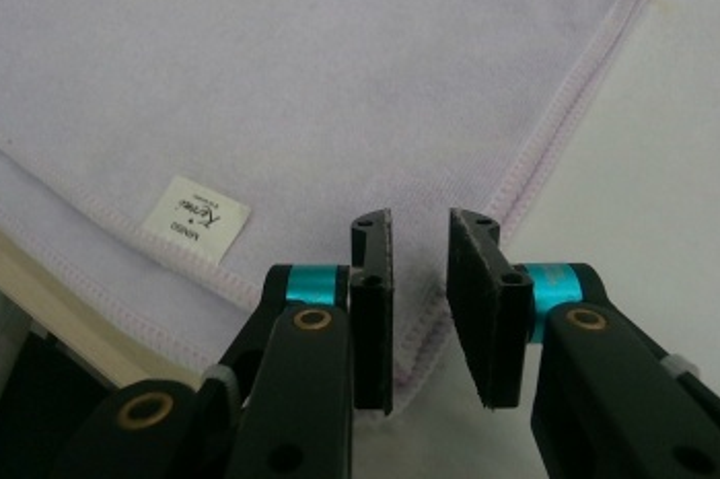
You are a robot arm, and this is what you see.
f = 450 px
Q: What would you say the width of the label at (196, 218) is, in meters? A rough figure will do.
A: Approximately 0.02 meters.
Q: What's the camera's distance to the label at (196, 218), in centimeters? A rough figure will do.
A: Approximately 14 centimeters.
